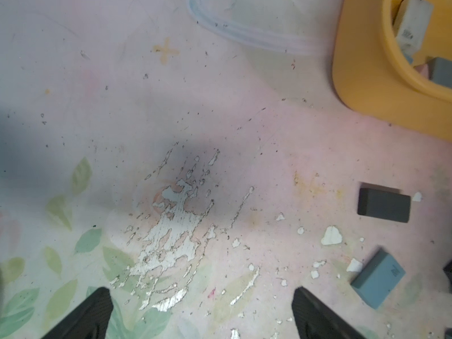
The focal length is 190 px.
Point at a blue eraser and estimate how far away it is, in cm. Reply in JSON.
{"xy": [379, 277], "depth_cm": 17.6}
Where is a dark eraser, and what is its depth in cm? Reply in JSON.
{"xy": [379, 204], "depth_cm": 18.0}
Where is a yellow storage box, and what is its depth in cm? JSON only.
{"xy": [379, 86], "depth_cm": 14.6}
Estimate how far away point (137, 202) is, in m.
0.172
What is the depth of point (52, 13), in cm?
17.6
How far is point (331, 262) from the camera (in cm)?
18.3
